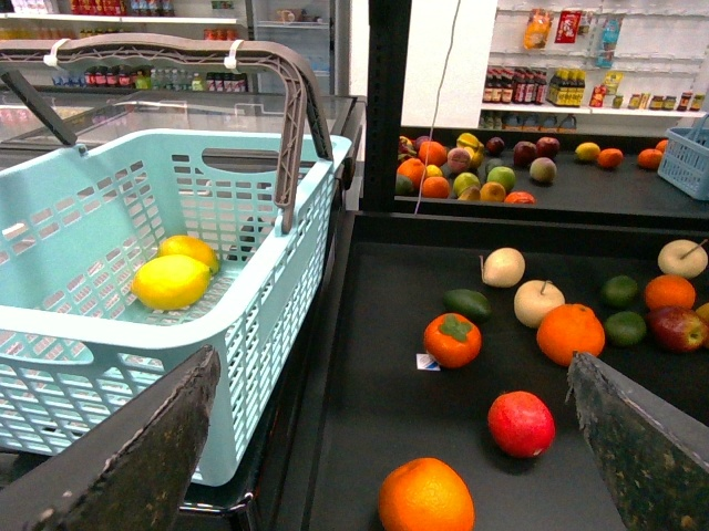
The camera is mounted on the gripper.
Not the pixel distance, the real one: how far is pixel [628, 389] from the basket near [267, 333] (meters)? Just the number. Answer: 0.298
checking depth order, the basket near [267, 333] or pixel [466, 165] nearer the camera? Answer: basket near [267, 333]
Find the distance between pixel [406, 31] and the camera. I need it in meters. Just the number. Answer: 0.858
Can you tell how far pixel [628, 389] is from the camera (meters)? Just the number. Answer: 0.082
